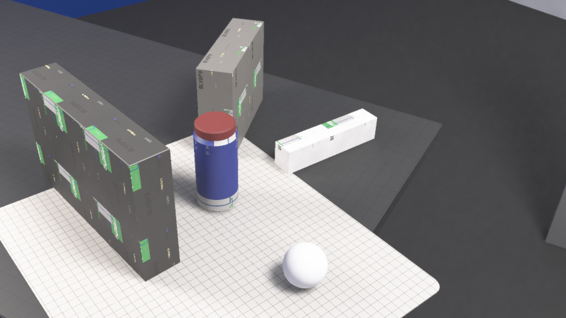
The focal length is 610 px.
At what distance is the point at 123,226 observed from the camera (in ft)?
2.486

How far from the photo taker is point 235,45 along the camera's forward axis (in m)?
0.990

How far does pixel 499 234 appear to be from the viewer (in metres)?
2.253

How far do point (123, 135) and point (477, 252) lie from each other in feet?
5.677

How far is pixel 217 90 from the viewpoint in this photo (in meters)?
0.934

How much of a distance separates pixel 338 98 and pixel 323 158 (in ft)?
0.689

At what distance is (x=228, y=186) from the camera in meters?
0.865

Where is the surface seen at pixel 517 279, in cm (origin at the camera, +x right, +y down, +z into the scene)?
(78.9, 40.7, 206.8)

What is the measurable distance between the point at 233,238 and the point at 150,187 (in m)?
0.180

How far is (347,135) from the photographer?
1.014 meters

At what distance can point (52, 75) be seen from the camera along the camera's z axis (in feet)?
2.741

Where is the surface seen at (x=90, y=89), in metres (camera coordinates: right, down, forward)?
(-0.253, -0.091, 0.806)

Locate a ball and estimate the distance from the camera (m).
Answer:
(304, 265), 0.741 m

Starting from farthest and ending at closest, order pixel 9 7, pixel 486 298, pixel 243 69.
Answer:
pixel 486 298, pixel 9 7, pixel 243 69

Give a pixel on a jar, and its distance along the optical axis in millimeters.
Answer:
(216, 161), 833 millimeters

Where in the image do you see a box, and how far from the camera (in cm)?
(325, 141), 98.5 cm

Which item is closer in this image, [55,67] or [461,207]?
[55,67]

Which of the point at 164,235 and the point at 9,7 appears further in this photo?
the point at 9,7

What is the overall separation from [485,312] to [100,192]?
5.013 ft

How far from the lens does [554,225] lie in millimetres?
2172
